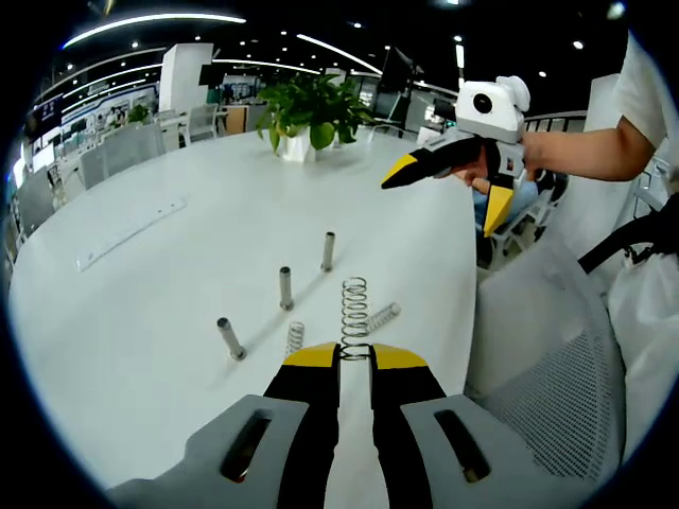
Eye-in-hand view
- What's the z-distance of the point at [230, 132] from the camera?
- Depth: 148.2 inches.
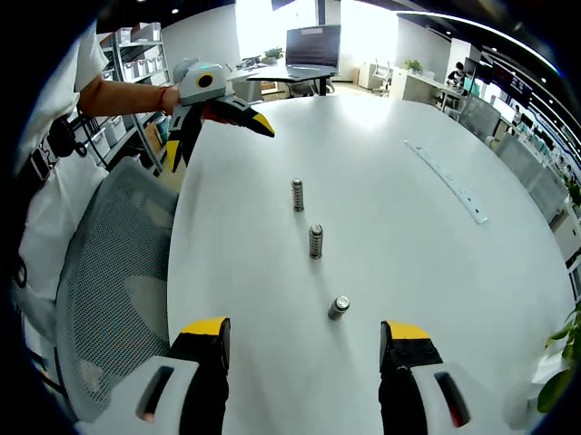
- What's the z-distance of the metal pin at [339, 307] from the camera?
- Depth: 6.0 inches.
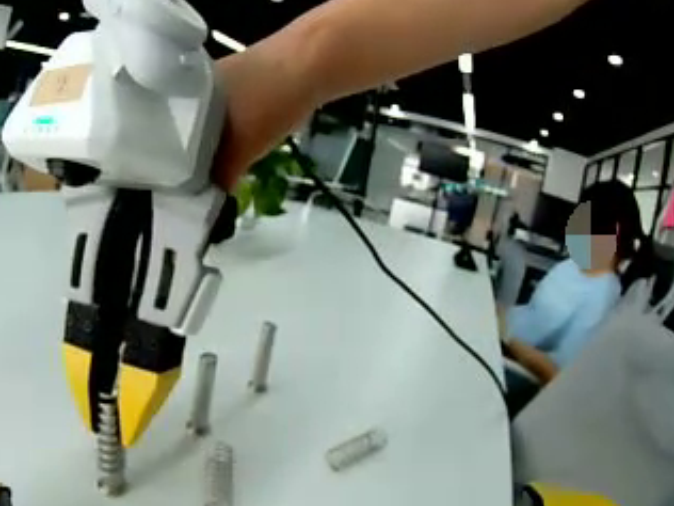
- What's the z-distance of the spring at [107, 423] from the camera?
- Depth: 7.2 inches.
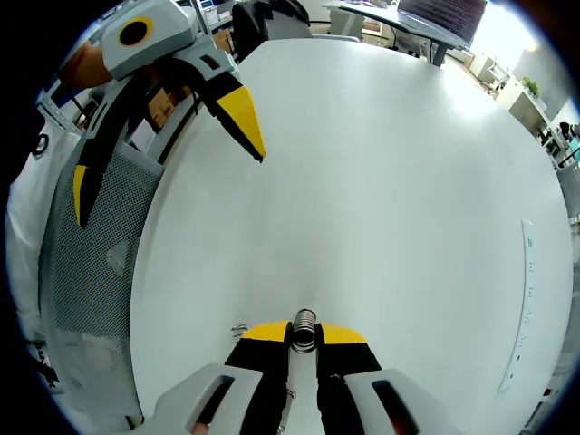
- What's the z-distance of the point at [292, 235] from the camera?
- Depth: 6.9 inches.
